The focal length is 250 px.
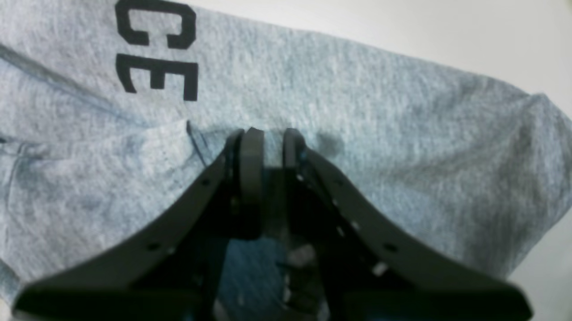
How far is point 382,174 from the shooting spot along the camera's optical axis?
11.8 centimetres

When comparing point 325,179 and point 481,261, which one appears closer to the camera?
point 325,179

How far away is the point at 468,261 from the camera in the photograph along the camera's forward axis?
0.400 feet

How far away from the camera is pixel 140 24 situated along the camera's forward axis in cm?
10.7

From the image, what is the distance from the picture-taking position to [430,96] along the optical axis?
0.115 m

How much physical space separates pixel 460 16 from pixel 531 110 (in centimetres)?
5.8

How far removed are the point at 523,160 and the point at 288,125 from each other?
116 mm

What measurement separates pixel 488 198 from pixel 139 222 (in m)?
0.169

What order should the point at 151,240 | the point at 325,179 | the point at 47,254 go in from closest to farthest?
the point at 151,240 → the point at 325,179 → the point at 47,254

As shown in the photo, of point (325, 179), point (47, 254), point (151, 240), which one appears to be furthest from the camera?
point (47, 254)

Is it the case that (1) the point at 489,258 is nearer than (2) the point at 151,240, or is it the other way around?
(2) the point at 151,240

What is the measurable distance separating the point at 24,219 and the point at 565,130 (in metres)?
0.262

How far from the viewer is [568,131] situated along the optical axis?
117mm

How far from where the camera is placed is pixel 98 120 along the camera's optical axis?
0.114m

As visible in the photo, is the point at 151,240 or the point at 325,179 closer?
the point at 151,240

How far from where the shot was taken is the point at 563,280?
0.467 ft

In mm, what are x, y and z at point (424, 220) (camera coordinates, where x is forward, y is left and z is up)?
(119, -67, -29)

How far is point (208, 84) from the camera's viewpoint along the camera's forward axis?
112mm

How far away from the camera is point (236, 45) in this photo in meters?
0.111

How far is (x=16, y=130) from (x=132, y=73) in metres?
0.061

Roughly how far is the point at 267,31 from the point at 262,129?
0.044 metres

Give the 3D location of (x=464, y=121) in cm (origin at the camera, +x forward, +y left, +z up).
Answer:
(11.8, -8.6, 1.9)

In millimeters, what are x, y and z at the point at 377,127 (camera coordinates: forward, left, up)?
(115, -43, 16)
